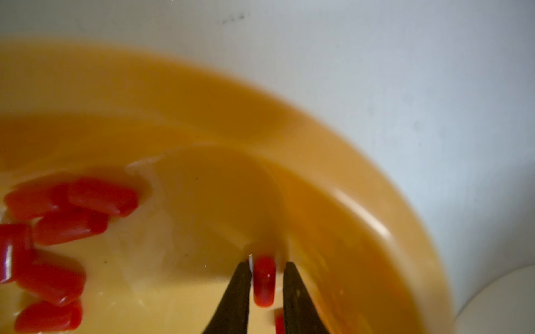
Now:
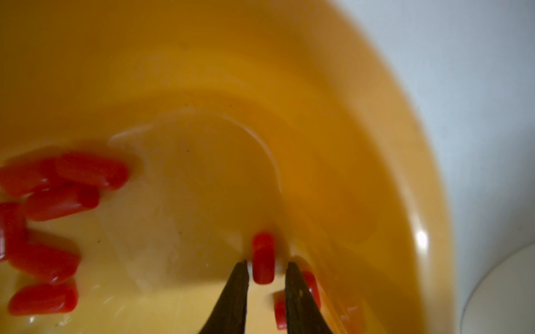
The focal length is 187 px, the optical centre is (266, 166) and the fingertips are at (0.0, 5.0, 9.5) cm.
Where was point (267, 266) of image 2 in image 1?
[270, 289]
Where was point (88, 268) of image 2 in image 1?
[93, 286]
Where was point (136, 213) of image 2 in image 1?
[144, 236]
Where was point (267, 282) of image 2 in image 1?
[267, 304]
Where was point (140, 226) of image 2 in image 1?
[147, 248]
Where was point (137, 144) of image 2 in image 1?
[149, 172]
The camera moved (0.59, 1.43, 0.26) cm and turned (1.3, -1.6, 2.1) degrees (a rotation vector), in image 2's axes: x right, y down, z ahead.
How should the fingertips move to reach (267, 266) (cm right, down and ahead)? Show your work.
Same point in image 1: (270, 289)
Lens distortion: small
Corrected for the turn = (270, 289) rotated by (-1.3, 1.6, -2.1) degrees = (280, 295)
Parallax in y = 295 − 266 = 29 px
Pixels from centre = 295 − 166 = 129 px
Depth = (focal length × move down − pixels from centre × move ahead) ÷ parallax = (187 × 1.43 − 129 × 0.26) ÷ 29 = (267.41 − 33.54) ÷ 29 = 233.87 ÷ 29 = 8.1 cm
Right of the camera ≈ 0.0 cm
Down from the camera ≈ 4.1 cm
From the fingertips = (right, down, depth) − fingertips = (0.0, 4.1, 8.1) − (0.0, 5.0, 9.5) = (0.0, -0.9, -1.4) cm
Would closing now pinch that exact spot? maybe
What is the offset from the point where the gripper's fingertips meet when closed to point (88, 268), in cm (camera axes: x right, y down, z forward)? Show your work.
Same point in image 1: (93, 286)
Lens distortion: small
Corrected for the turn = (93, 286) rotated by (-1.3, 1.6, -2.1) degrees = (104, 295)
Parallax in y = 295 − 268 = 27 px
Pixels from centre = 295 − 166 = 129 px
Depth = (focal length × move down − pixels from centre × move ahead) ÷ parallax = (187 × 1.43 − 129 × 0.26) ÷ 27 = (267.41 − 33.54) ÷ 27 = 233.87 ÷ 27 = 8.7 cm
Right of the camera ≈ -8.3 cm
Down from the camera ≈ 4.4 cm
From the fingertips = (right, down, depth) − fingertips = (-8.3, 4.4, 8.7) − (0.0, 5.0, 9.5) = (-8.3, -0.6, -0.8) cm
Would closing now pinch that exact spot? no
